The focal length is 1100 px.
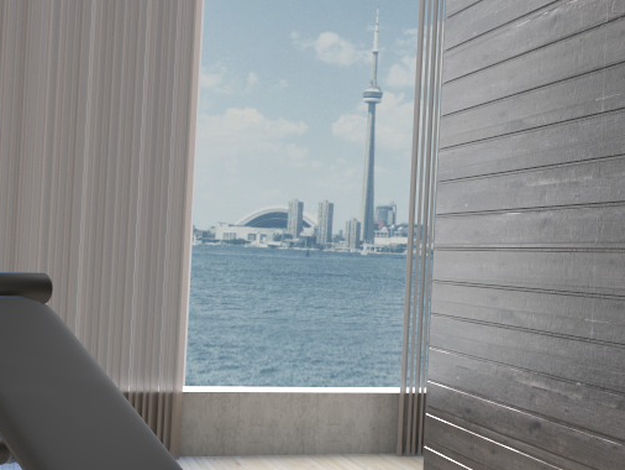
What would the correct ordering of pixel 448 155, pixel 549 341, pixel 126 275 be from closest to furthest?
pixel 549 341 < pixel 448 155 < pixel 126 275

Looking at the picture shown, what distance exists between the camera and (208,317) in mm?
35440

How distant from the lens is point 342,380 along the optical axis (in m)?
34.2

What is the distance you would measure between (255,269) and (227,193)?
2560 mm

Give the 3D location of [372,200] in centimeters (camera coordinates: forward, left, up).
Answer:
(3415, -187, 106)

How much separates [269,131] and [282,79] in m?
1.68

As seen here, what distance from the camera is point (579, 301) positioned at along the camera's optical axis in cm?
304

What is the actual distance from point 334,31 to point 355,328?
9316 millimetres

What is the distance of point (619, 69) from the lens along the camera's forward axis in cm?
290

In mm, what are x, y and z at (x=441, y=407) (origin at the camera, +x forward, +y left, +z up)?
(4024, -477, -639)

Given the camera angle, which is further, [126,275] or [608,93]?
[126,275]

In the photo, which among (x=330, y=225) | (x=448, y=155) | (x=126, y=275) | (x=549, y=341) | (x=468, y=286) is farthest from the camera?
(x=330, y=225)

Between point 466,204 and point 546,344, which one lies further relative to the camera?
point 466,204

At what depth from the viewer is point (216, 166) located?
35.6 meters

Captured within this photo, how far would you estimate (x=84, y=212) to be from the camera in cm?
432

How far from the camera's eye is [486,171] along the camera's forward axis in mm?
3747

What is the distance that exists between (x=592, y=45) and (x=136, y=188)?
6.65ft

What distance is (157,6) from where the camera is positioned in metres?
4.39

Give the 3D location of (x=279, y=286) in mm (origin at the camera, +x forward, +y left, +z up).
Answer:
(34854, 1008, -1619)

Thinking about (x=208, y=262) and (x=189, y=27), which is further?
(x=208, y=262)

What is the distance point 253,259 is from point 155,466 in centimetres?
3267

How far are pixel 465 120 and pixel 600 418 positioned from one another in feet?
4.67

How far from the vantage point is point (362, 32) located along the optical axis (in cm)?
3442
